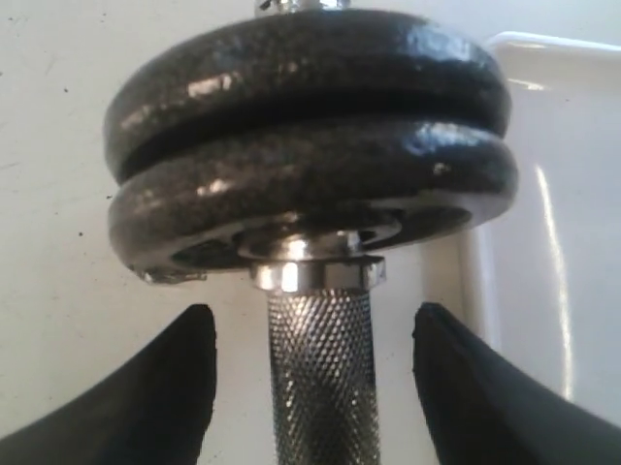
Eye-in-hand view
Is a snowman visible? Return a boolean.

false

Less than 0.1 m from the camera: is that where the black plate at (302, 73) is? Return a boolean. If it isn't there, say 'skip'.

true

